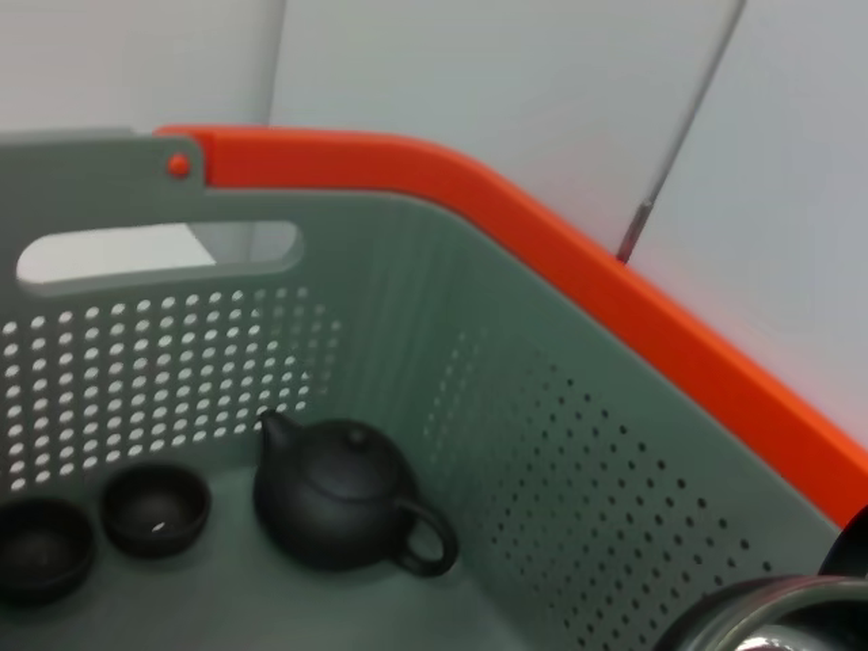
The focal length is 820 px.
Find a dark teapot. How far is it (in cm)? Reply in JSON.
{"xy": [335, 495], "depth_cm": 37.5}
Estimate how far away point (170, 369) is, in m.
0.351
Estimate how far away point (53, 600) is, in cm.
33.9
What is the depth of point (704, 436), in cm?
29.8
